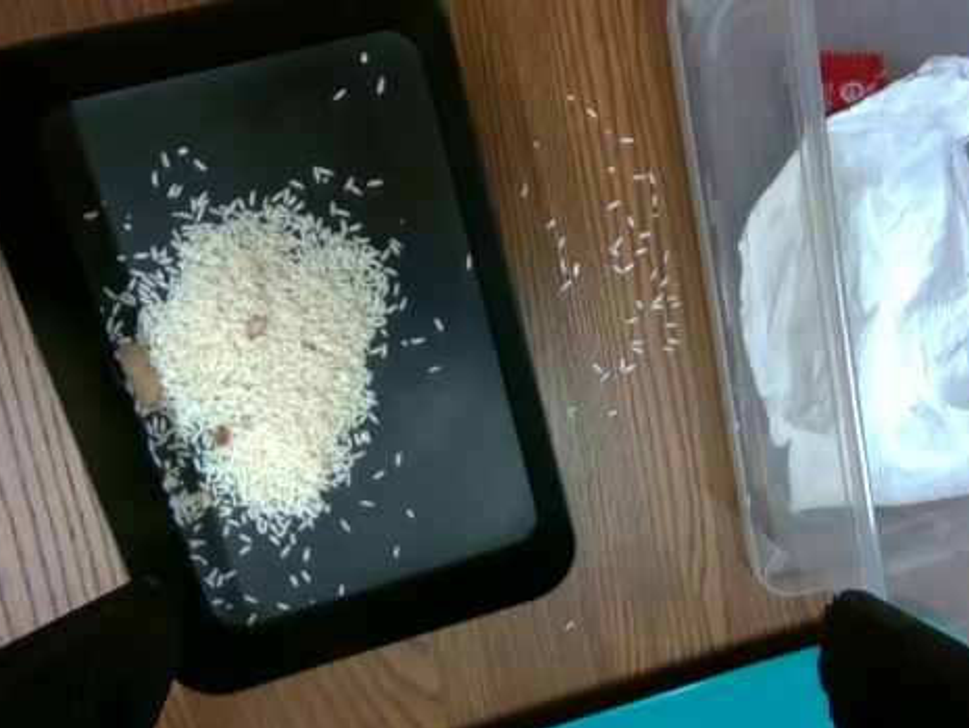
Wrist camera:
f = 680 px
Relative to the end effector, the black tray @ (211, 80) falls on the left.
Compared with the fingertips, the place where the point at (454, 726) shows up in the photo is lower.
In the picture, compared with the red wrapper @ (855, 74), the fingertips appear lower.
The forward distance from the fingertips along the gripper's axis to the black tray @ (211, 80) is 10 in.
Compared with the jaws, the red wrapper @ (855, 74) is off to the right.
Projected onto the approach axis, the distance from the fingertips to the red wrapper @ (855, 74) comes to 10 in.
